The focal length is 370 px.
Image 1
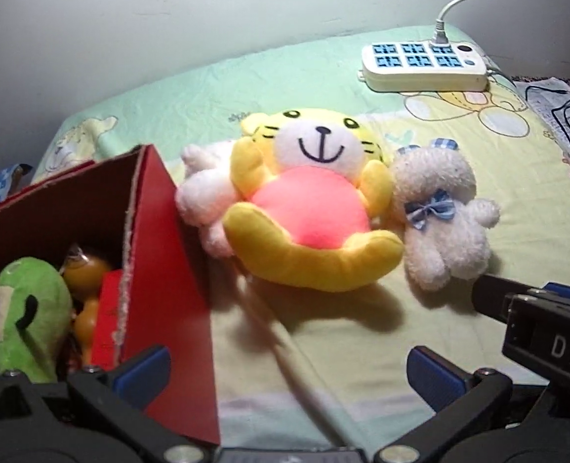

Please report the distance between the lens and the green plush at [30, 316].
Roughly 0.206m.

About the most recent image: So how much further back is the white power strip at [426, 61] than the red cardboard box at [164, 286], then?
Roughly 0.201m.

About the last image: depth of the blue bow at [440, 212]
Roughly 0.268m.

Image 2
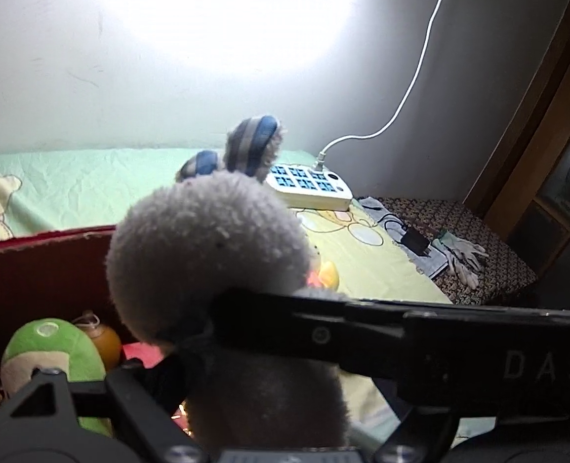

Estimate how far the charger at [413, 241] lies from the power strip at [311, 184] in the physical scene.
Roughly 0.380m.

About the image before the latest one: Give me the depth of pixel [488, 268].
Roughly 0.279m.

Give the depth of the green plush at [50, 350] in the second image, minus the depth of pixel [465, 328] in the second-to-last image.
-0.079m.

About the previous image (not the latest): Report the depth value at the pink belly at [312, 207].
Roughly 0.265m.

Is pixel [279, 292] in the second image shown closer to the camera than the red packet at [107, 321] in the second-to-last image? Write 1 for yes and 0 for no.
1

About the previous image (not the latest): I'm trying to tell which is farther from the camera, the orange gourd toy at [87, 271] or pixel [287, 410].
The orange gourd toy at [87, 271].

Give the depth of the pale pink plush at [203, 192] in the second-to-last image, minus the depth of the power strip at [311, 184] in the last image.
-0.375m.

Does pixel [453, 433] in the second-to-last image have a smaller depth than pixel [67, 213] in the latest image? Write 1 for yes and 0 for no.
1

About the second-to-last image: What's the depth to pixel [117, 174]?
Roughly 0.263m.

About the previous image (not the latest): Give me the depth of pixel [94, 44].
Roughly 0.528m.

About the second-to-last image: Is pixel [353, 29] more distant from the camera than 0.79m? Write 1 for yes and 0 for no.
0

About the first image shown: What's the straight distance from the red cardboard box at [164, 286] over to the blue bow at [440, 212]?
Roughly 0.208m.

